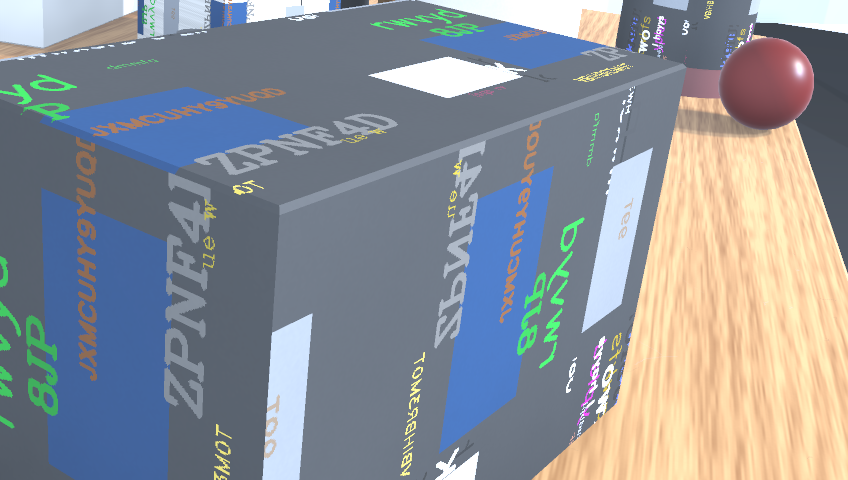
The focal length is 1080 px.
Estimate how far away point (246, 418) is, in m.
0.139
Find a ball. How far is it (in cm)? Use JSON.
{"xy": [766, 83], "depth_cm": 48.5}
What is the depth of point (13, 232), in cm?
15.8
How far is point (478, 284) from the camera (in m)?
0.176
